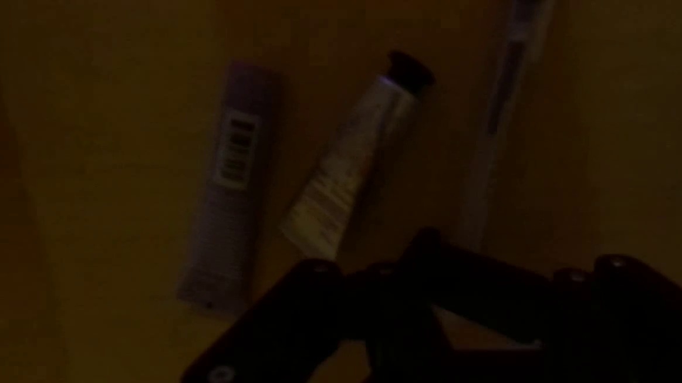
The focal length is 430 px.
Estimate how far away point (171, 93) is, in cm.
16.1
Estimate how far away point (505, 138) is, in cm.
15.4
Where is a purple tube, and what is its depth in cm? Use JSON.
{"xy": [212, 288], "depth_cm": 16.5}
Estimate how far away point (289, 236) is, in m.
0.162
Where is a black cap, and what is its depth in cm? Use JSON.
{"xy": [408, 74], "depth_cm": 14.4}
